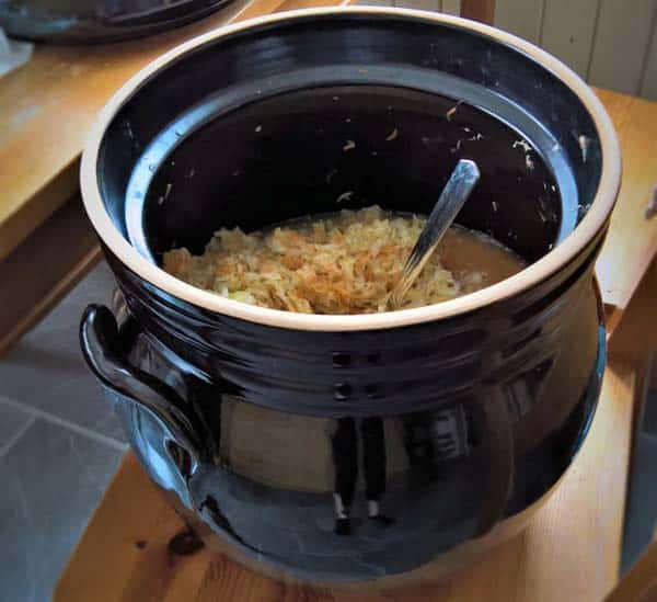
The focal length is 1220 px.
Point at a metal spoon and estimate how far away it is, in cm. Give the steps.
Position in the image: (436, 226)
Opposite edges: (390, 308), (473, 161)
Apparent size = sqrt((473 - 390)**2 + (308 - 161)**2) = 169 px
Real size ~ 10.2 cm
Distance = focal length * real size / apparent size = 1220 * 10.2 / 169 = 73.6 cm
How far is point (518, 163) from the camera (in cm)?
74.9
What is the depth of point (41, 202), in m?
0.763
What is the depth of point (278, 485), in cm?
62.9
